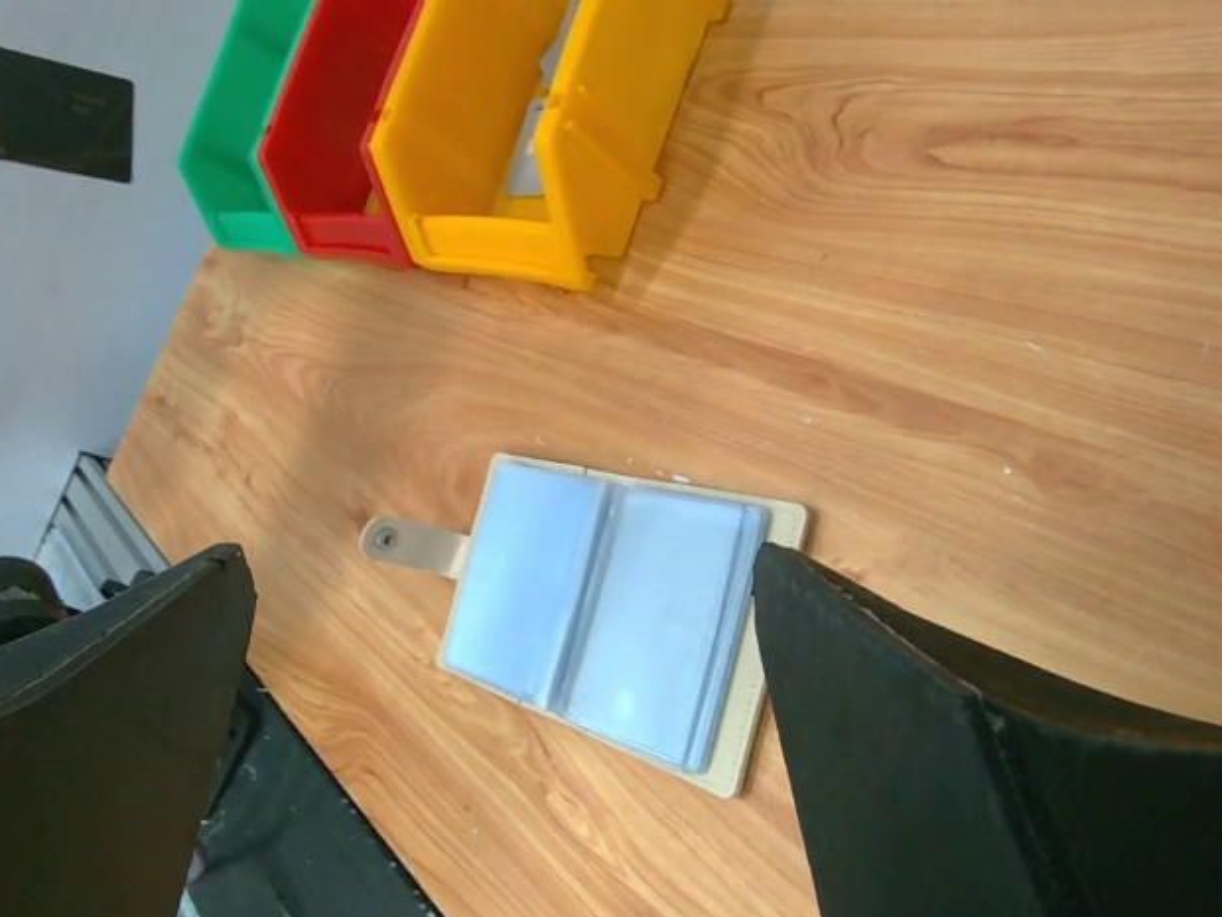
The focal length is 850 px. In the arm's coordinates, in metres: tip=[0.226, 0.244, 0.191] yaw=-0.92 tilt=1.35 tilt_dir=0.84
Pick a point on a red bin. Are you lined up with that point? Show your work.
Red bin: at (314, 156)
Where the gripper would land if lowered vertically: (843, 686)
Offset right in the picture ~ -0.243 m
Offset up in the picture ~ 0.332 m
Picture right, in the arm's axes = (cos(yaw), sin(yaw)) = (cos(-0.92), sin(-0.92)) = (0.606, -0.796)
Picture up, in the arm's axes = (-sin(yaw), cos(yaw)) = (0.796, 0.606)
Move = offset right * picture right + offset up * picture up = -0.243 * (0.606, -0.796) + 0.332 * (0.796, 0.606) = (0.117, 0.395) m
Goal = tip + move = (0.226, 0.244) + (0.117, 0.395) = (0.343, 0.639) m
Length of the move = sqrt(0.117**2 + 0.395**2) = 0.412 m
Lined up (within 0.02 m)? 0.412 >= 0.02, so no
